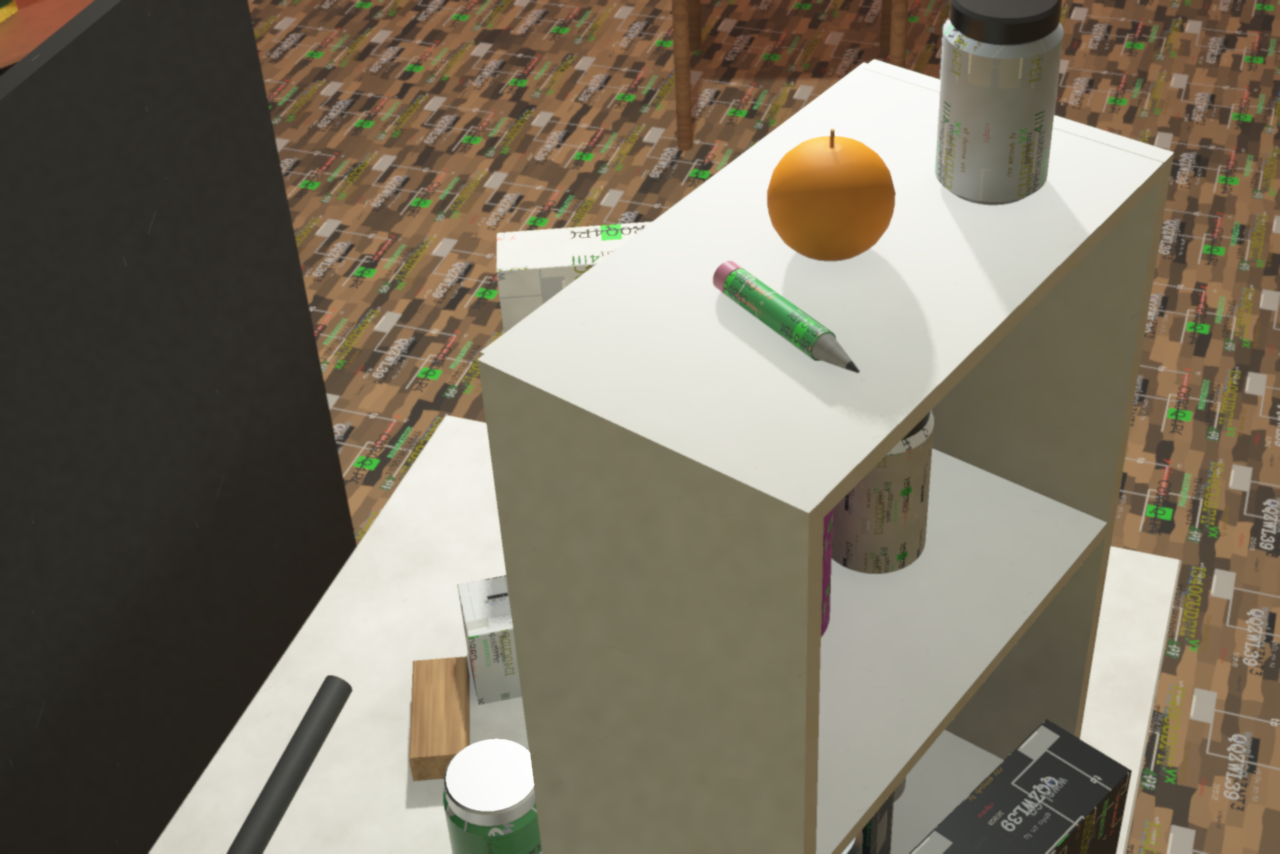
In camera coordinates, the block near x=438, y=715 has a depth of 5 feet.
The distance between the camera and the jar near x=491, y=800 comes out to 4 feet.
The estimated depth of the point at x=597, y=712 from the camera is 3 feet.
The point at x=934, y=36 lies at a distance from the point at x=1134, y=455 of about 4 feet.
